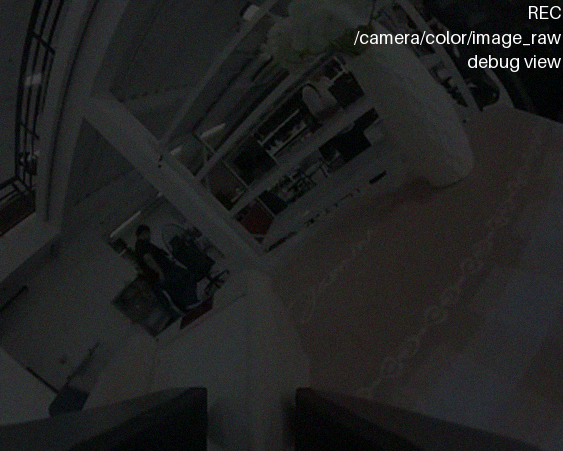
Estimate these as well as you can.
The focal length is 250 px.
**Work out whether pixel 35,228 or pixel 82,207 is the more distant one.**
pixel 82,207

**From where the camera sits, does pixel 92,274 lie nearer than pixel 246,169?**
yes

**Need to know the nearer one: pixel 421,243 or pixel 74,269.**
pixel 421,243

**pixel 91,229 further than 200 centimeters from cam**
yes

